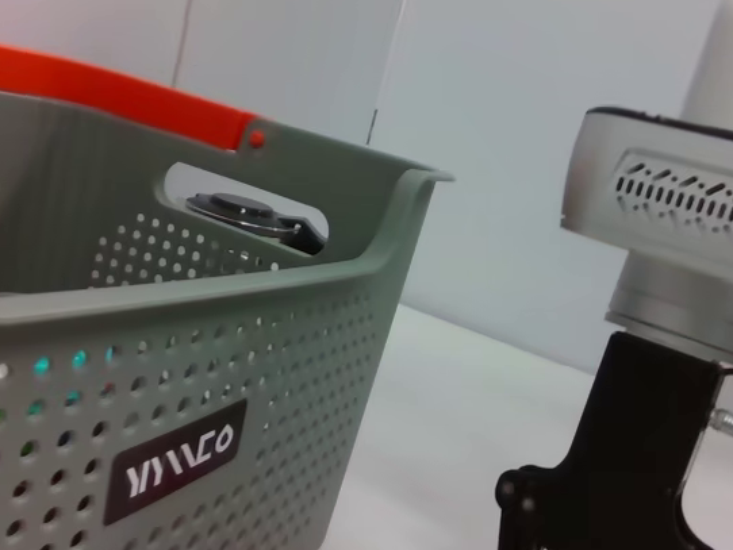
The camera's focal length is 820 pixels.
**please estimate depth for point (89, 203)
1) 102 centimeters
2) 22 centimeters
3) 47 centimeters**
3

**Give me the depth of point (240, 300).
1) 124 centimeters
2) 72 centimeters
3) 24 centimeters
4) 42 centimeters**
3

**ok so point (518, 237) and point (269, 280), which one is further away from the camera in this shot
1) point (269, 280)
2) point (518, 237)**
2

**If I'm looking through this camera, how far away is point (387, 87)?
1) 271 centimeters
2) 96 centimeters
3) 161 centimeters**
2

**delta depth point (442, 211) vs point (467, 376)?
1) 40 centimeters
2) 4 centimeters
3) 9 centimeters
4) 19 centimeters**
4

**How far off is point (240, 300) from point (467, 376)?
1) 28 centimeters
2) 54 centimeters**
2

